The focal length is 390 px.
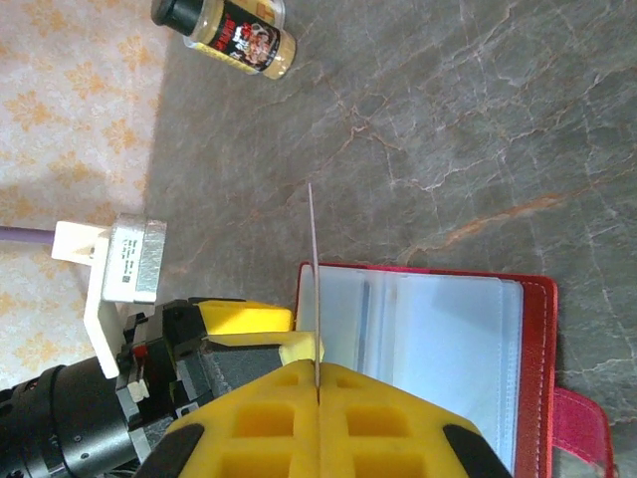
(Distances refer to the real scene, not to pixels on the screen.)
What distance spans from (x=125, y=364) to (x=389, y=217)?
156mm

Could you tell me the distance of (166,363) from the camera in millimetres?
191

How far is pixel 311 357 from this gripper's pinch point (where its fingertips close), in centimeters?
10.9

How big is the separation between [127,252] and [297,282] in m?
0.122

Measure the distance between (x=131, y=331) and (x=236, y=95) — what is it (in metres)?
0.265

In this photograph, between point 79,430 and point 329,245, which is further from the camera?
point 329,245

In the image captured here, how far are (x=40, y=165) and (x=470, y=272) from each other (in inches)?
25.27

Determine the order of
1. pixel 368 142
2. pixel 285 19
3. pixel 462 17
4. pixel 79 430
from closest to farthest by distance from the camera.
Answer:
pixel 79 430
pixel 462 17
pixel 368 142
pixel 285 19

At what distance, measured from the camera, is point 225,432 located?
6.2 centimetres

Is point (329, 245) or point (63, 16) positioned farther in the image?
point (63, 16)

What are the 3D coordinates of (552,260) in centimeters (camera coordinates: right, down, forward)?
(9.2, 1.0, 15.5)

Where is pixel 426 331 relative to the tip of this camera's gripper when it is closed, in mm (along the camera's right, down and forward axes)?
(49, 10, 91)

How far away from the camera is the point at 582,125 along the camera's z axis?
15.3 centimetres

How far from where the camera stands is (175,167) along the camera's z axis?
505mm

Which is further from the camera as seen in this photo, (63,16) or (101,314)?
(63,16)

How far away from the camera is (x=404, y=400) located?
7.2cm

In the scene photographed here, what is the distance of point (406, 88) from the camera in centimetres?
22.5

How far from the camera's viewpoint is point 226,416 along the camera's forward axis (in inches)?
2.62

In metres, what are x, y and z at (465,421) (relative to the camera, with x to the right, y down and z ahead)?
(0.024, 0.031, 0.065)

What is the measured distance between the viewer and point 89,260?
0.202 metres

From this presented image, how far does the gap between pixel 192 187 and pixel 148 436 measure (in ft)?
1.084

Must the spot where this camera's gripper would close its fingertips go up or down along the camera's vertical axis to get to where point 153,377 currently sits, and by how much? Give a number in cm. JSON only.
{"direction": "down", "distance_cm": 3.4}

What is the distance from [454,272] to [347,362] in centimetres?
7.9

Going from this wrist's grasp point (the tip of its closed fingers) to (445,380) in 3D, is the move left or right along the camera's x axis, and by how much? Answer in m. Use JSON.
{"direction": "right", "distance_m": 0.055}

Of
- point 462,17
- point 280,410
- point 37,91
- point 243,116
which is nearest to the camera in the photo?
point 280,410

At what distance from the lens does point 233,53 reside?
0.993 feet

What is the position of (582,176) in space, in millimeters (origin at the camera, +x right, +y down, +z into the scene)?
(101, -23, 150)
